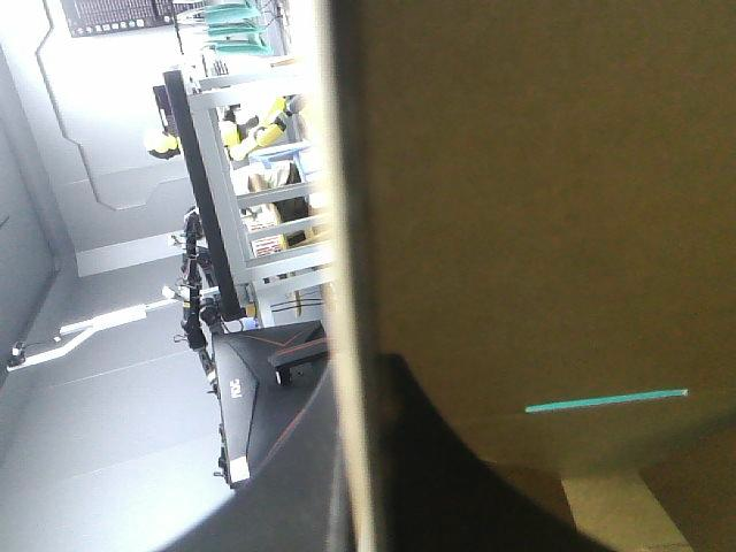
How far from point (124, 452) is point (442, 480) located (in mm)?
3774

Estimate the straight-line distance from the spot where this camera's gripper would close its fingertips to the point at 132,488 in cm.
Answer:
350.5

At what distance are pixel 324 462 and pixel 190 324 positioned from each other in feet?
7.495

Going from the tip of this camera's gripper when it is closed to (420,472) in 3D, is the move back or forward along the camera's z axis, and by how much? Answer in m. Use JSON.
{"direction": "back", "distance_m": 0.045}

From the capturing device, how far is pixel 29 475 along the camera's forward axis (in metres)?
3.323

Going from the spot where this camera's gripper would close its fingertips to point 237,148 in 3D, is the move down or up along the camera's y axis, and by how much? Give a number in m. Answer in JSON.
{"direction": "up", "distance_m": 0.655}

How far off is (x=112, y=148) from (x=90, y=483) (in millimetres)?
2761

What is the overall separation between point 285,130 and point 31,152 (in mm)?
2485

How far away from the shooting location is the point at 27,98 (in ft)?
15.024

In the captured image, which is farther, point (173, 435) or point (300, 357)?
point (173, 435)

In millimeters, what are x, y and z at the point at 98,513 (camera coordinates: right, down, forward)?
(-1395, 1395, 3017)

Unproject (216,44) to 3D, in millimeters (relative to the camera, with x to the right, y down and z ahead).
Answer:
(-883, -1222, 3430)

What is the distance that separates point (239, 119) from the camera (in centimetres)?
358.2

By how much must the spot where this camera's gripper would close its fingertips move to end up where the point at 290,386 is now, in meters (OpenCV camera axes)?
(-0.237, 0.411, 1.690)

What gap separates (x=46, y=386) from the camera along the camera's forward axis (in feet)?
13.219

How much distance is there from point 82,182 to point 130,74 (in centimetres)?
101.1

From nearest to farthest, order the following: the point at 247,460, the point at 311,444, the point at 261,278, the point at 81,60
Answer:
1. the point at 311,444
2. the point at 247,460
3. the point at 261,278
4. the point at 81,60

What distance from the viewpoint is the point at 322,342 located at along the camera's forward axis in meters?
1.907

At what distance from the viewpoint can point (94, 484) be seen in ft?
10.472

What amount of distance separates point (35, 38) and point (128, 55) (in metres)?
0.682

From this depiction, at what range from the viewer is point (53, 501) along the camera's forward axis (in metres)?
3.128

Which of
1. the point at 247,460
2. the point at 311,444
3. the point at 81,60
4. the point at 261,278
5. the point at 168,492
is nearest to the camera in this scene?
the point at 311,444

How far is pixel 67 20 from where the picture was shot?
4485 millimetres

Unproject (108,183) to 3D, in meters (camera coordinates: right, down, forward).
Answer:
(-2.191, -0.554, 4.914)

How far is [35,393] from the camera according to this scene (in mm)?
3980

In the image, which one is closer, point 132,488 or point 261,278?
point 261,278

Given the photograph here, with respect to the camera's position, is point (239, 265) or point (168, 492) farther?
point (168, 492)
